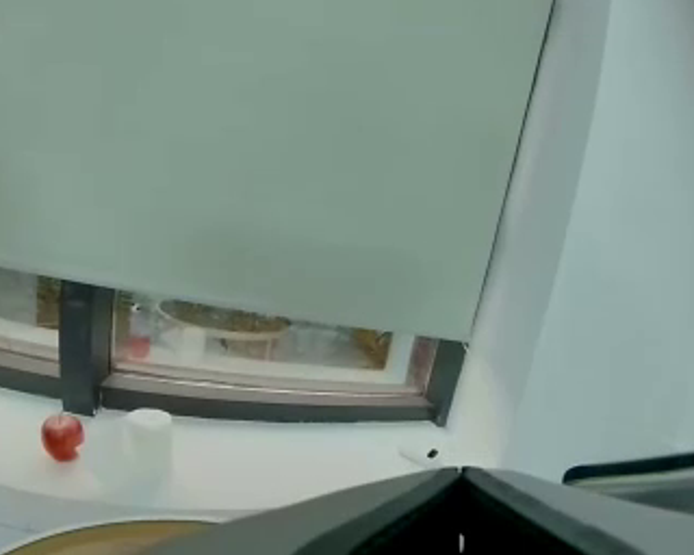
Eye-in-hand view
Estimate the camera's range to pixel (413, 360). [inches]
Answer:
43.0 inches
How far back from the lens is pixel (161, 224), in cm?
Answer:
61.7 centimeters
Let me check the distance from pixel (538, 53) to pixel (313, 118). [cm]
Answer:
70.9 centimeters
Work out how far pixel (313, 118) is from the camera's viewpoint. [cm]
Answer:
66.2 centimeters
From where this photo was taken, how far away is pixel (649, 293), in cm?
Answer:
74.0 centimeters
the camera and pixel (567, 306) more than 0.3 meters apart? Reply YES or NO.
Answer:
YES
